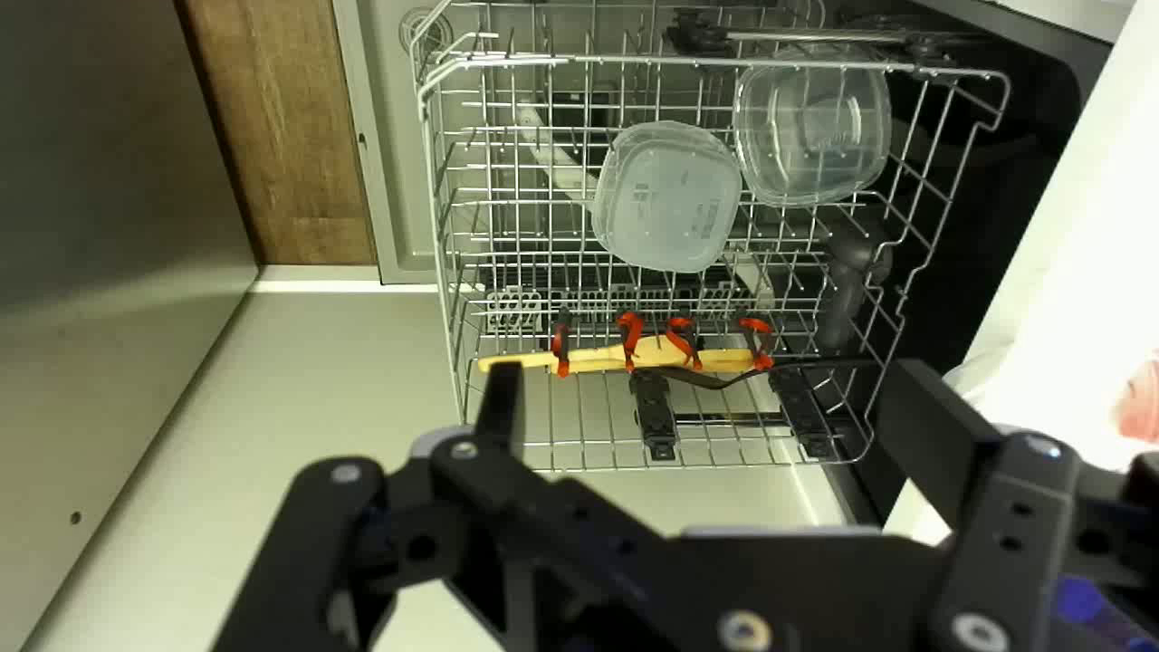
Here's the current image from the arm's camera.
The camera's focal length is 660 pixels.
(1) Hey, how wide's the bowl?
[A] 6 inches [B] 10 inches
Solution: A
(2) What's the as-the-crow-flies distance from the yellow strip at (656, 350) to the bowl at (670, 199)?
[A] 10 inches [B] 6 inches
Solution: A
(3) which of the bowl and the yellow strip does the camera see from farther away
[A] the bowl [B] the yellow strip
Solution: B
